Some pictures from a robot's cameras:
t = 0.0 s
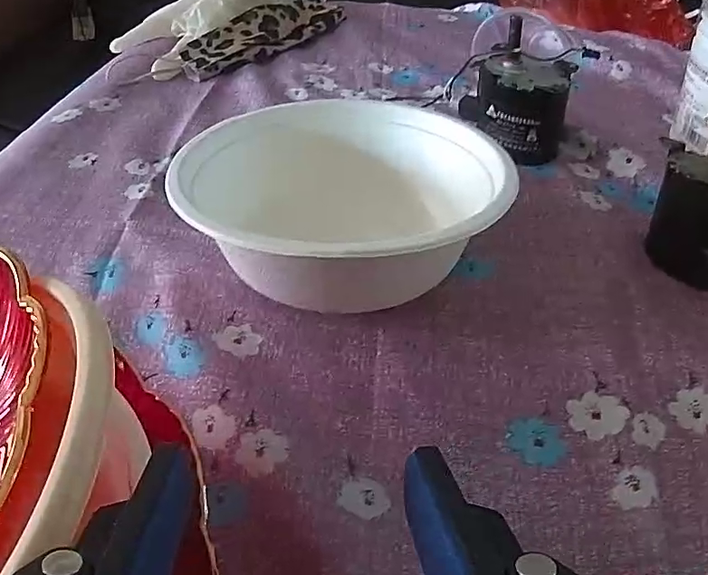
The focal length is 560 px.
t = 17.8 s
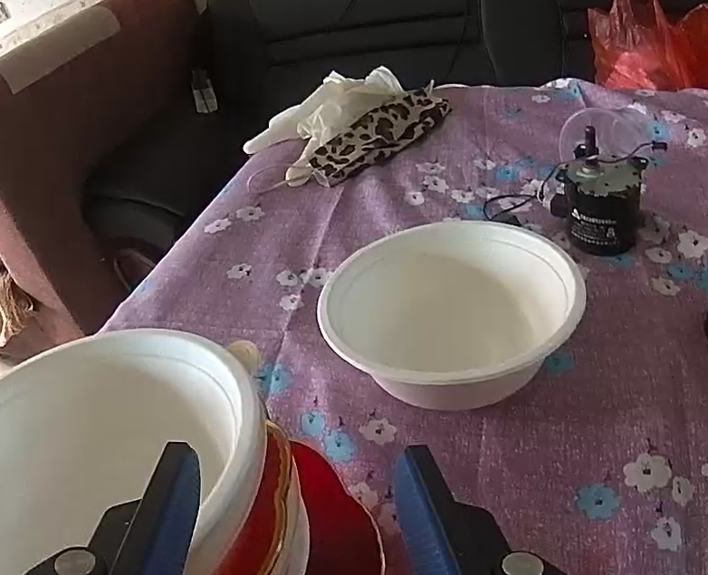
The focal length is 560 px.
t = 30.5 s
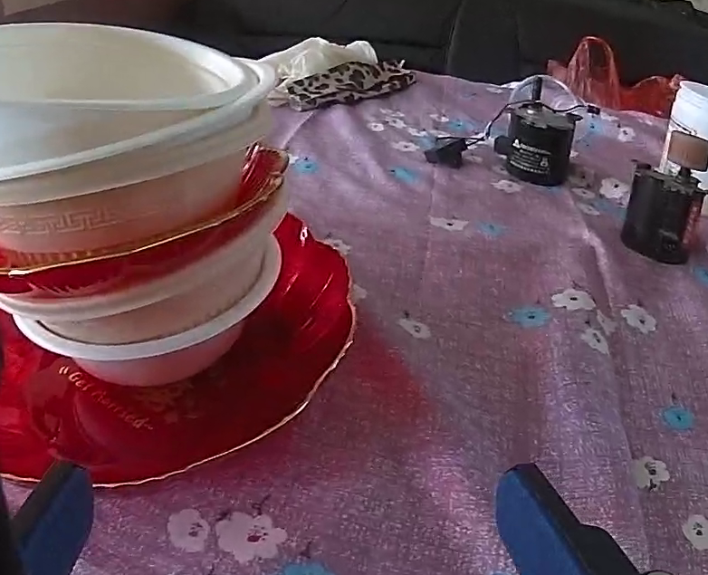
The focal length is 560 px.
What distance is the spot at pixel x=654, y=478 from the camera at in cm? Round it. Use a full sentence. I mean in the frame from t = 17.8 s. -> Measured from the camera, the spot at pixel x=654, y=478 is 24 cm away.
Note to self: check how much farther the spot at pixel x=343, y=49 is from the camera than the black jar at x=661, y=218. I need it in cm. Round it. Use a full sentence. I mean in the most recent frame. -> The extra depth of the spot at pixel x=343, y=49 over the black jar at x=661, y=218 is 33 cm.
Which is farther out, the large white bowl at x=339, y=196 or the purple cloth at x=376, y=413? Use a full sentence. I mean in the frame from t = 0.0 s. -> Comparing the large white bowl at x=339, y=196 with the purple cloth at x=376, y=413, the object at greater depth is the large white bowl.
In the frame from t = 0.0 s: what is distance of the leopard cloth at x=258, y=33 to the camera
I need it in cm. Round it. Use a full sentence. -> The z-distance from the camera to the leopard cloth at x=258, y=33 is 45 cm.
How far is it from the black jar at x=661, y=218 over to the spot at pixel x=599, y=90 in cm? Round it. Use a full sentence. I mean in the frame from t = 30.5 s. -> distance from the black jar at x=661, y=218 to the spot at pixel x=599, y=90 is roughly 85 cm
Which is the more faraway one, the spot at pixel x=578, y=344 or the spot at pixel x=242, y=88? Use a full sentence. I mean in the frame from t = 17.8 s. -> In terms of distance to the camera, between the spot at pixel x=578, y=344 and the spot at pixel x=242, y=88 the larger belongs to the spot at pixel x=242, y=88.
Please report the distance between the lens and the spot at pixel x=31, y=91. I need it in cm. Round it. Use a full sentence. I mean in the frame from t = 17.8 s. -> The camera is separated from the spot at pixel x=31, y=91 by 110 cm.
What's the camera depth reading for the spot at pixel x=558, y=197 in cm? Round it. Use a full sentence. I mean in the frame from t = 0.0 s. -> The spot at pixel x=558, y=197 has a depth from the camera of 31 cm.
